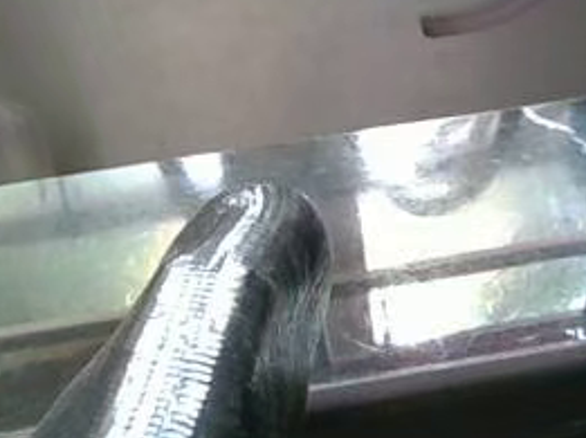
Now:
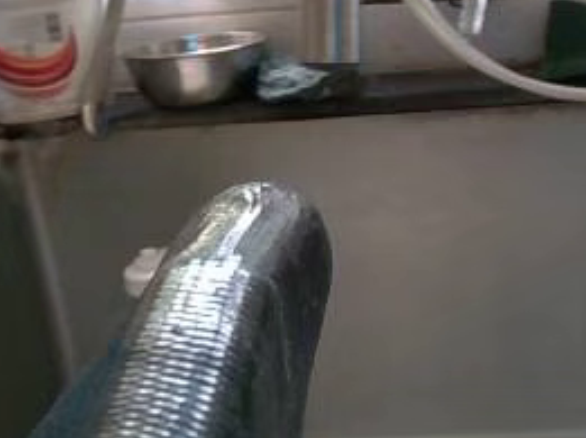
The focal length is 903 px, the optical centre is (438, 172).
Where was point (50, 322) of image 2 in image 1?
out of view
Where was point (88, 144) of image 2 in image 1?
out of view
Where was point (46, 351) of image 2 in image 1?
out of view
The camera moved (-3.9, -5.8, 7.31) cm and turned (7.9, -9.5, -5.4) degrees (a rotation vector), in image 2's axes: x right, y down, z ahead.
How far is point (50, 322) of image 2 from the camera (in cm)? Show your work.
In image 1: out of view, so can't triangulate
Depth by eye ≈ 54.7 cm
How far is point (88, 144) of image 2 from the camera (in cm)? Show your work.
In image 1: out of view, so can't triangulate
Depth by eye ≈ 52.5 cm
